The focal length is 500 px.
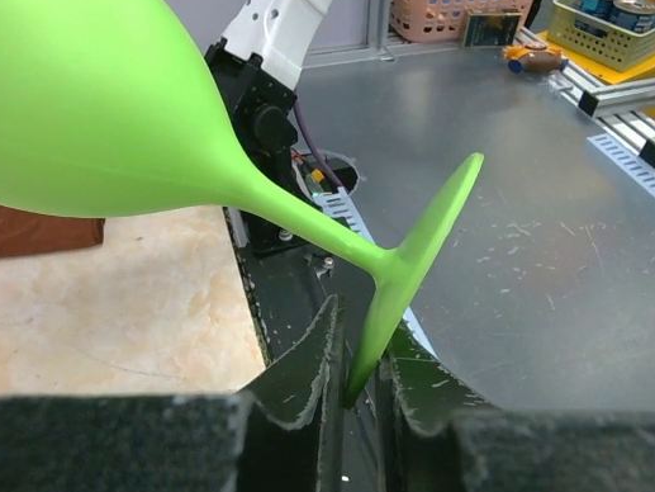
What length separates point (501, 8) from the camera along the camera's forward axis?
0.792m

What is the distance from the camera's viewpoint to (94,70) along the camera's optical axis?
0.109 m

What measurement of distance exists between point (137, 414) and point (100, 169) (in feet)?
0.322

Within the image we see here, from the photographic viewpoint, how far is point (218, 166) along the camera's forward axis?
129 millimetres

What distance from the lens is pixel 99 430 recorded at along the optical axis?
3.4 cm

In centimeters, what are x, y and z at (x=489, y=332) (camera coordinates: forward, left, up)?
(41.7, -14.0, -7.5)

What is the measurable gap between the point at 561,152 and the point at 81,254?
554 millimetres

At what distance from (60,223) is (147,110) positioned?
0.437 meters

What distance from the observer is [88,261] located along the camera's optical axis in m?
0.476

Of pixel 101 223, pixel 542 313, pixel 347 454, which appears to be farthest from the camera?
pixel 101 223

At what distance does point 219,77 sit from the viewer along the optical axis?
1.409 feet

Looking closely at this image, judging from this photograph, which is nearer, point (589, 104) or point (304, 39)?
point (304, 39)

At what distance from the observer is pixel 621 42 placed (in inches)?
37.37

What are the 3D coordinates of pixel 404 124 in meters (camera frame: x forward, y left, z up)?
(0.638, -0.101, 0.157)

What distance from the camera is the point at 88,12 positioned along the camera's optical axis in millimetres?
108

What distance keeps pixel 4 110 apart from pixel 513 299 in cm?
41.7

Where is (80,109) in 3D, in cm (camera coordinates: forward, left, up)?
(11.1, 5.4, 3.0)

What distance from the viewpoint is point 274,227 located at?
0.485 meters

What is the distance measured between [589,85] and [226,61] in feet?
1.869

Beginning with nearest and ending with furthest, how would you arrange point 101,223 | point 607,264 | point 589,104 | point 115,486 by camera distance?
point 115,486 < point 607,264 < point 101,223 < point 589,104

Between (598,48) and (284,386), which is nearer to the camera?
(284,386)

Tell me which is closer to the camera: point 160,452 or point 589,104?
point 160,452

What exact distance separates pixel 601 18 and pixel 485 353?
2.985ft
